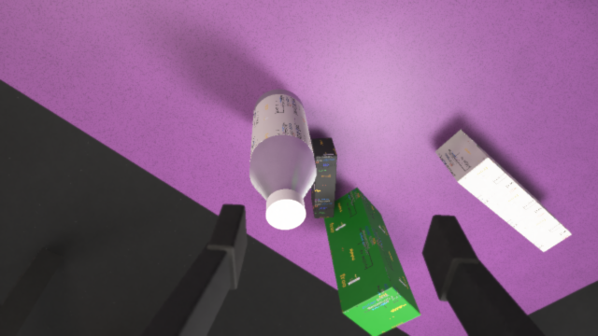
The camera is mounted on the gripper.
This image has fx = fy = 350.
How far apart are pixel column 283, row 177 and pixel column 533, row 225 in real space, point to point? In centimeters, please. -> 37.2 centimetres
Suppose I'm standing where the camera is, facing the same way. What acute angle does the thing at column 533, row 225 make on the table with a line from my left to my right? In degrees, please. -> 40°
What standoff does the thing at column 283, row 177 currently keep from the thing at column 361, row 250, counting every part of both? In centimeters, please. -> 12.6 centimetres
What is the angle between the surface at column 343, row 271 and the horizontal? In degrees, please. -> 90°
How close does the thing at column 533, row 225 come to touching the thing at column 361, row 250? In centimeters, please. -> 11.1 centimetres
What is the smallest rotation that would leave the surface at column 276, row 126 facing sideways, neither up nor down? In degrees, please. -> 0°
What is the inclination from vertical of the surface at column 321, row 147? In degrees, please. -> 0°
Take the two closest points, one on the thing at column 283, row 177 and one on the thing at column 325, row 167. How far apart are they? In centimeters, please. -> 2.3 centimetres
